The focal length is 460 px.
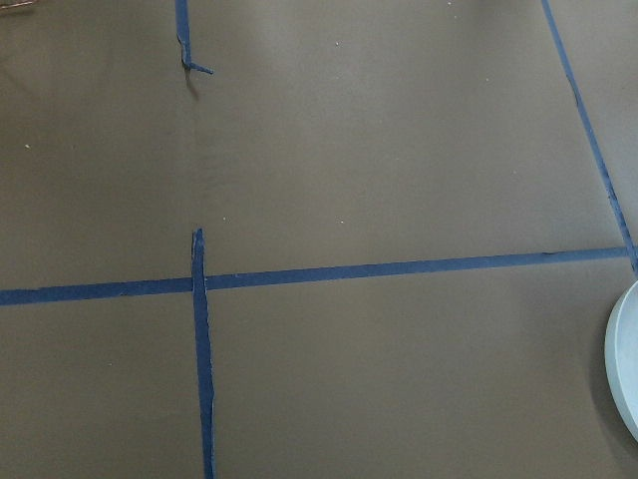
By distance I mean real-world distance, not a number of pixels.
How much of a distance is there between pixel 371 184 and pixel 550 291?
0.600 feet

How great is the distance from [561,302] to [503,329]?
0.068 meters

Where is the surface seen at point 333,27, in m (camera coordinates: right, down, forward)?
(0.013, -0.194, 0.420)

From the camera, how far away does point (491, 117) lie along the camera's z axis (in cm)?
44.3

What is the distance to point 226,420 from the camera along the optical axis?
297mm

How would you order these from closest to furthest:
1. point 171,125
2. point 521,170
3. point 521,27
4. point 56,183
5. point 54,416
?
point 54,416 → point 56,183 → point 171,125 → point 521,170 → point 521,27

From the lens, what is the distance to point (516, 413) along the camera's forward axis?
1.171 feet

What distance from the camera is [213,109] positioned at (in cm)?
36.1

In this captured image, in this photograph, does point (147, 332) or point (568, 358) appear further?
point (568, 358)

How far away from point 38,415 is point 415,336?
25.3cm

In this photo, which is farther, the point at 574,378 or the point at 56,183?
the point at 574,378

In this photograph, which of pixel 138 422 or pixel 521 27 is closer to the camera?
pixel 138 422

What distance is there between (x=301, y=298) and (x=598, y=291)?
0.907 feet

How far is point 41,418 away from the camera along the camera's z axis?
26.9 centimetres

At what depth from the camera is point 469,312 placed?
37.1cm

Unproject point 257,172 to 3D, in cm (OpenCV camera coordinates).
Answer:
(-4.7, -5.3, 35.6)

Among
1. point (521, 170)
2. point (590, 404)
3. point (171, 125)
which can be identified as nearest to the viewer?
point (171, 125)

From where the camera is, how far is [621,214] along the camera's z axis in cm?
45.3

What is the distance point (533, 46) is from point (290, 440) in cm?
45.9

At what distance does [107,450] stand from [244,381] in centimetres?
8.9

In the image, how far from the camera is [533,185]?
43.2 centimetres

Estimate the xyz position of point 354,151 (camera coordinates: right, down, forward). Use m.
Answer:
(0.030, -0.075, 0.387)

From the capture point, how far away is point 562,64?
496 millimetres
